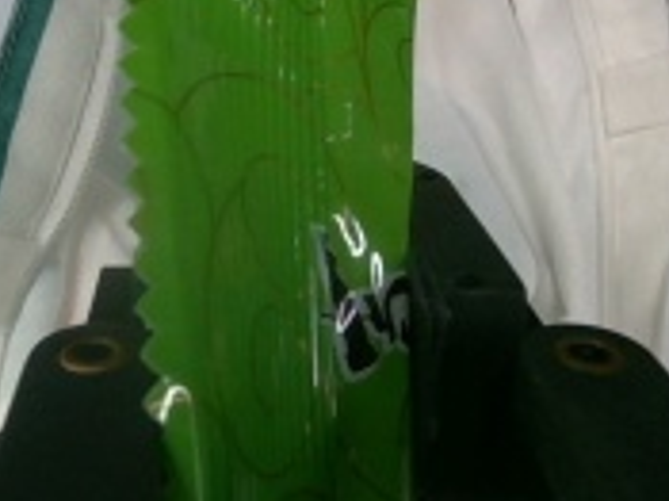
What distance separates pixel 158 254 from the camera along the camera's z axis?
70 millimetres

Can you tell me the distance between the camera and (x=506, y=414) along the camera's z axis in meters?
0.085

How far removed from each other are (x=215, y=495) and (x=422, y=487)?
25 mm

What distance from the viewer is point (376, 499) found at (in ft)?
0.288

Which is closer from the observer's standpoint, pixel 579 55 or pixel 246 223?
pixel 246 223

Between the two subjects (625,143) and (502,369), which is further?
(625,143)

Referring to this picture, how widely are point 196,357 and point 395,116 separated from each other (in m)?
0.034

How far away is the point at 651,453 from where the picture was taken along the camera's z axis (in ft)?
0.224

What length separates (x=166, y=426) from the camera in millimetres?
70

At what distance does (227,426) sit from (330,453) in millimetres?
13

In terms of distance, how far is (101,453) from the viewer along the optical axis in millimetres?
64

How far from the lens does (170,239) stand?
0.230 feet

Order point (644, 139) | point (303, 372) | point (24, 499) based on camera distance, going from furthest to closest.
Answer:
point (644, 139) > point (303, 372) > point (24, 499)

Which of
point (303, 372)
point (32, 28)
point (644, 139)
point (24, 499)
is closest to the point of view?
point (24, 499)

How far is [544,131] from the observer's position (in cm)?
29.5

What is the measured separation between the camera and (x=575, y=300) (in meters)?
0.257

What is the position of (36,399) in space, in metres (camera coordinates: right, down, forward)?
(-0.026, 0.013, 0.070)

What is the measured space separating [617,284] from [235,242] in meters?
0.215

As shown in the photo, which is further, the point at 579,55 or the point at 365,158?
the point at 579,55

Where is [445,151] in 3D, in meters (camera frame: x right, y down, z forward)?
(0.035, -0.033, 0.277)

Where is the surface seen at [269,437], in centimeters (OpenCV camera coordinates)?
(-0.6, 1.7, 7.7)

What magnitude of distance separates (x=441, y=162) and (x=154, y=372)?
0.210 metres
